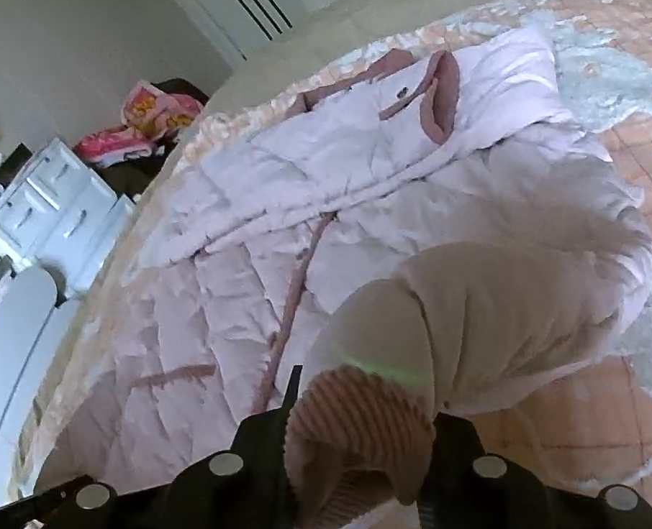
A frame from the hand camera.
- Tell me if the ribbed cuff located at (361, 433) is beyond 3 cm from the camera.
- Yes.
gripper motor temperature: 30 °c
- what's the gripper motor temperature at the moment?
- the gripper motor is at 30 °c.
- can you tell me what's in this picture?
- a pale pink quilted jacket is laid out on a patterned bedspread, with a black gripper at its sleeve cuff and white drawers off to the side.
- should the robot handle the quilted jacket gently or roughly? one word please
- gently
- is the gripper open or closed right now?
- open, around the cuff
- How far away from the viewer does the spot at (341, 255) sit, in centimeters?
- 38 cm.
